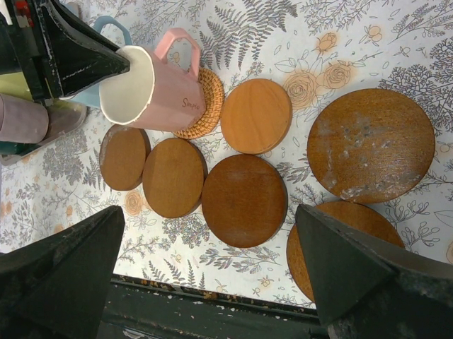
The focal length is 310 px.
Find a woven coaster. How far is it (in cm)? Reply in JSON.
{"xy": [211, 82], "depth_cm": 39.6}
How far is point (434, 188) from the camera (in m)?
0.27
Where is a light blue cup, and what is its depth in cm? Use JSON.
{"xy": [92, 98], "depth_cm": 39.0}
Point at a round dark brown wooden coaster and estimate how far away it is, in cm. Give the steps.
Position in the image: (244, 193)
Edge pixels: (244, 155), (244, 247)
Span in the image = 247 - 155 = 92 px
Physical span ~ 10.7 cm
Distance from the camera = focal length * physical span / span in the image = 310 * 10.7 / 92 = 36.1 cm
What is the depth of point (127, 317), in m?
0.47
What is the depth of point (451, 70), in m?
0.26
